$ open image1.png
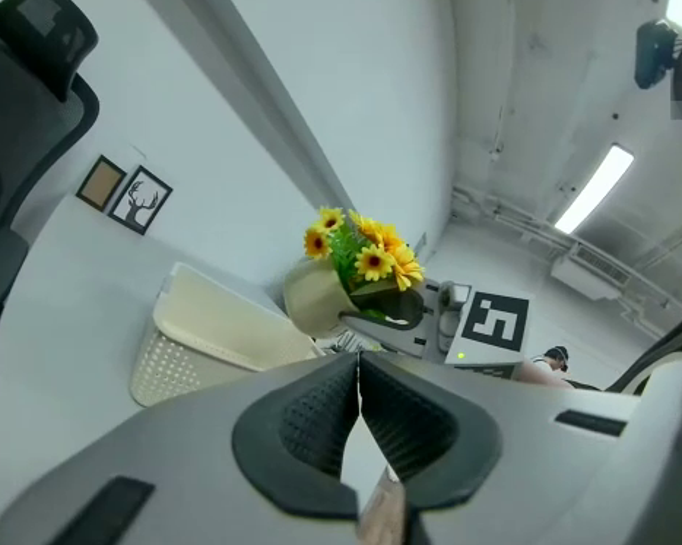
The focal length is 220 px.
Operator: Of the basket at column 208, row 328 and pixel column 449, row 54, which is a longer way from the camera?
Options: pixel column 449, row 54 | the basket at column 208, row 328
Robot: pixel column 449, row 54
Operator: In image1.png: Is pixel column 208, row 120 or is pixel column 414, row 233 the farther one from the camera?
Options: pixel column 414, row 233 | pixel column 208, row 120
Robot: pixel column 414, row 233
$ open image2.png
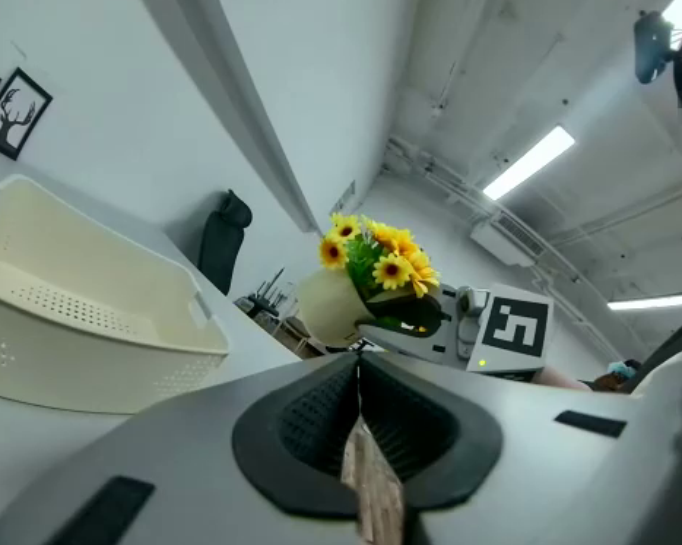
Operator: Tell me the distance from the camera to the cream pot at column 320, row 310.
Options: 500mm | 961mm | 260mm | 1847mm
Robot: 260mm
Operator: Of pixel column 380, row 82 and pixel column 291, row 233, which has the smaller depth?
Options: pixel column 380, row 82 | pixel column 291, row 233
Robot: pixel column 380, row 82
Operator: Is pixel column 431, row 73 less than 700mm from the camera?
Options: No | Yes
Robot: No
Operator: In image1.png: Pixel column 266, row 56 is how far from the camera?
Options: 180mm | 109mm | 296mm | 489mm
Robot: 489mm
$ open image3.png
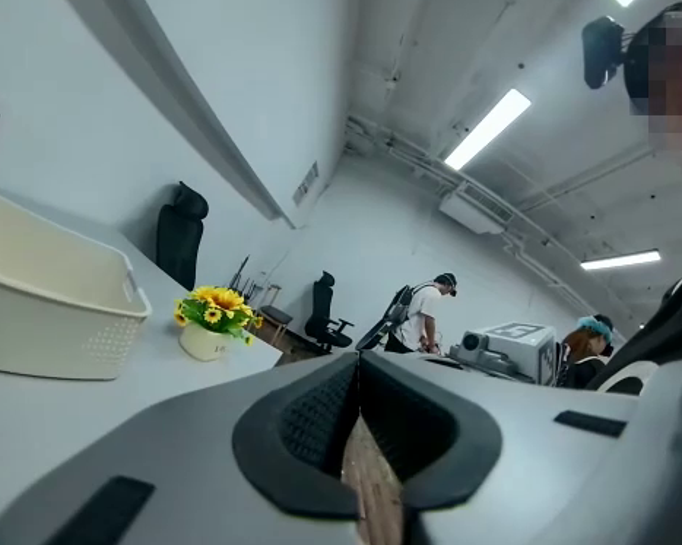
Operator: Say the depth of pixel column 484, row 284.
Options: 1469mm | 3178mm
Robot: 3178mm
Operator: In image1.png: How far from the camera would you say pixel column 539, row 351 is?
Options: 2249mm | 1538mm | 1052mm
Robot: 2249mm
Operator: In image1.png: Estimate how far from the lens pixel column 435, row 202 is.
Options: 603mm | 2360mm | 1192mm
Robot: 2360mm
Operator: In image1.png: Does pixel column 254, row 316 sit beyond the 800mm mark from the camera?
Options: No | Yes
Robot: No
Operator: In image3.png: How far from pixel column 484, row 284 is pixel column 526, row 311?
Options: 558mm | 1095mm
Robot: 1095mm
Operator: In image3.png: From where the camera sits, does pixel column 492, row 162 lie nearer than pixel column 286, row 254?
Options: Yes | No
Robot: Yes
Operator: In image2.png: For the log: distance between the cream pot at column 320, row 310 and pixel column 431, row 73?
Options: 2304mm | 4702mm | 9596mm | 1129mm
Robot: 2304mm
